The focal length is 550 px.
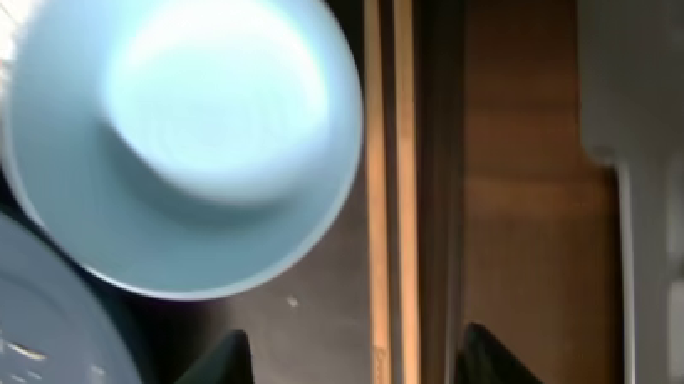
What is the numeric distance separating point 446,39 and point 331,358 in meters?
0.142

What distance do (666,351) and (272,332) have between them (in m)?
0.146

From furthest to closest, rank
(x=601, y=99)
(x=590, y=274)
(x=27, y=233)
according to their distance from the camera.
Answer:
(x=590, y=274)
(x=601, y=99)
(x=27, y=233)

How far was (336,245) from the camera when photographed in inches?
9.00

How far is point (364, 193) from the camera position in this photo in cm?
22.6

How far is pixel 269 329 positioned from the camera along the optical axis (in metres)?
0.232

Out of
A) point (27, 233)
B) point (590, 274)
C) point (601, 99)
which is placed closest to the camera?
point (27, 233)

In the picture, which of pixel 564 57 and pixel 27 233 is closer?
pixel 27 233

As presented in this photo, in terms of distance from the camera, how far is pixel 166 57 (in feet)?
0.708

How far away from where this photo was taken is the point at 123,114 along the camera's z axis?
220mm

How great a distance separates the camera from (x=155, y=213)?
0.720 feet

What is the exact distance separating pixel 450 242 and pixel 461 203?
0.055 ft

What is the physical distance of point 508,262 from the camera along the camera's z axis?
0.231 meters

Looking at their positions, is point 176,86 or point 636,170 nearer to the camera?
point 636,170

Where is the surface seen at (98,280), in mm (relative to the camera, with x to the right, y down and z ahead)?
(-85, 31, 190)

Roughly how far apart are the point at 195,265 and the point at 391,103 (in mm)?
99

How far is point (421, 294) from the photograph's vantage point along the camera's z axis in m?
0.228

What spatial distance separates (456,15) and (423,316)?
4.93 inches

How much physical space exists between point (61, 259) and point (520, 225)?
17.6 centimetres

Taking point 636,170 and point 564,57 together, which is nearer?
point 636,170

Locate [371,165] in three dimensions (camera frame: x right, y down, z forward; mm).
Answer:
(12, -11, 224)

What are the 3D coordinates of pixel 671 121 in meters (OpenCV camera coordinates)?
(0.103, -0.022, 0.167)

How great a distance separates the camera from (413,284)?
22.8 centimetres
